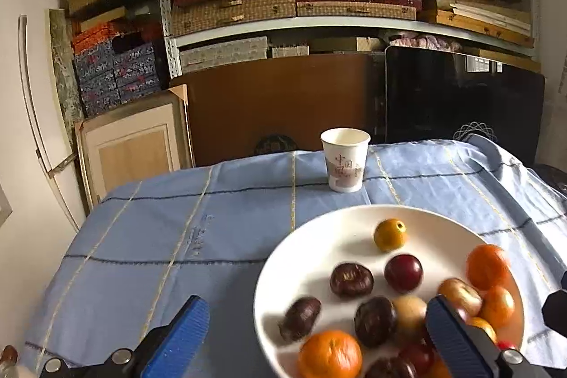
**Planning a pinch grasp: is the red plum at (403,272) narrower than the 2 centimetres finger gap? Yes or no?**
no

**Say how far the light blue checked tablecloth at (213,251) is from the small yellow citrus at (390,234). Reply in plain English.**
Straight line: 21.5 centimetres.

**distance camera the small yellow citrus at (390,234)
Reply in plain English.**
29.1 centimetres or so.

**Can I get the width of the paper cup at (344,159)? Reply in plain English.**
The paper cup at (344,159): about 6.1 centimetres.

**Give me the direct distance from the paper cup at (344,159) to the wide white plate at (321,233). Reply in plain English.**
Approximately 13.3 centimetres.

